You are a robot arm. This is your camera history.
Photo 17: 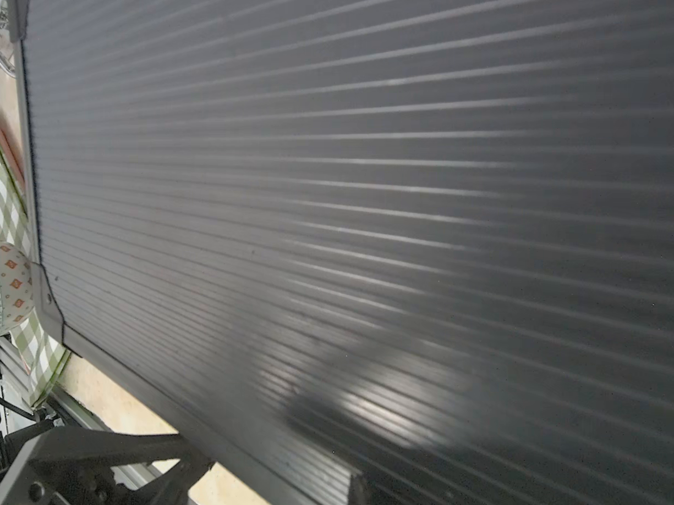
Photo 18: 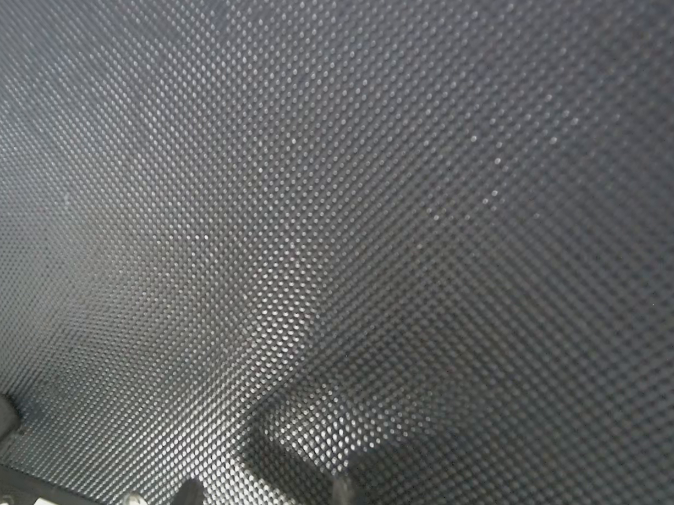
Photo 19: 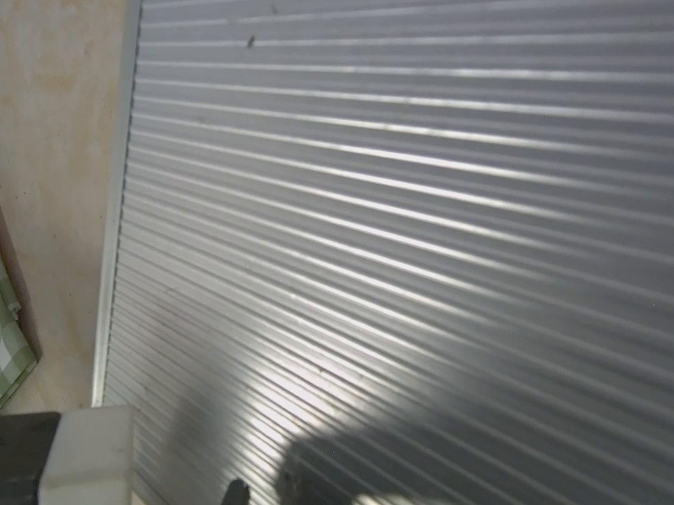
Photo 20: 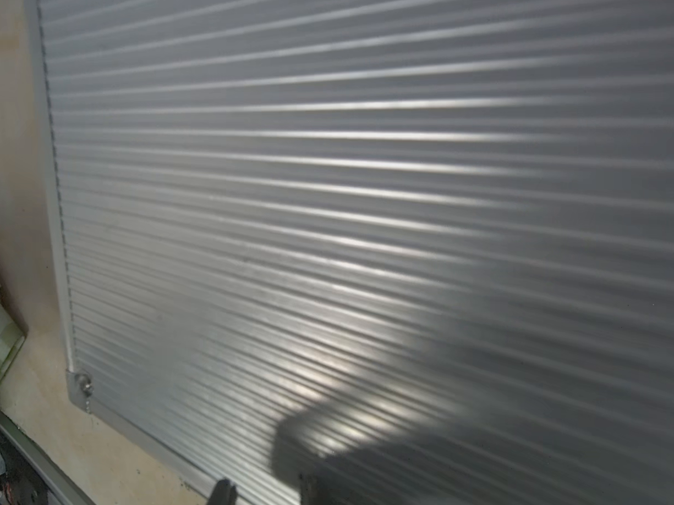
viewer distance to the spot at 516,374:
6.9 cm
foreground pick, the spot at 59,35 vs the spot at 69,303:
the spot at 59,35
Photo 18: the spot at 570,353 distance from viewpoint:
8.6 cm
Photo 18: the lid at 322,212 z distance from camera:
9.5 cm
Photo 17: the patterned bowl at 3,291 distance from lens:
36.1 cm
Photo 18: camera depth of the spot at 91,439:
11.1 cm
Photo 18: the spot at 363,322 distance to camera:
9.4 cm
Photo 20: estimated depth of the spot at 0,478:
27.8 cm
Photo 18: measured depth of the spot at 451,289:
8.9 cm
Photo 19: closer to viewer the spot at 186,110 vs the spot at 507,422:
the spot at 507,422
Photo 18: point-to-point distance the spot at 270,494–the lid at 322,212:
7.5 cm
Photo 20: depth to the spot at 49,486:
23.4 cm
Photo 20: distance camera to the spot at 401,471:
8.3 cm
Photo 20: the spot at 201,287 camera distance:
9.7 cm
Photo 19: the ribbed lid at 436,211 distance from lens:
6.9 cm
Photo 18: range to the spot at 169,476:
10.6 cm
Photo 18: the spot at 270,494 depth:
10.1 cm
